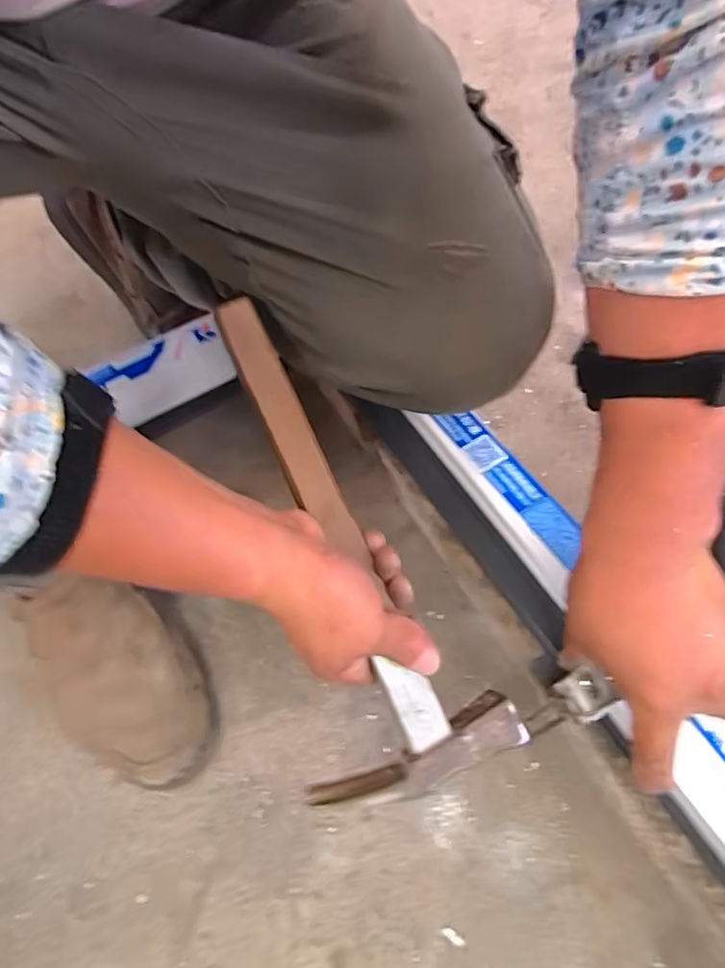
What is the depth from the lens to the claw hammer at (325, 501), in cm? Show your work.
Edges: (247, 300), (341, 802)
True span across the view ≈ 31.9 cm
Span in pixels = √((341 - 247)² + (802 - 300)²) = 511 px
Focal length ≈ 550 px
Depth = focal length × true span / span in pixels = 550 × 31.9 / 511 = 34.3 cm
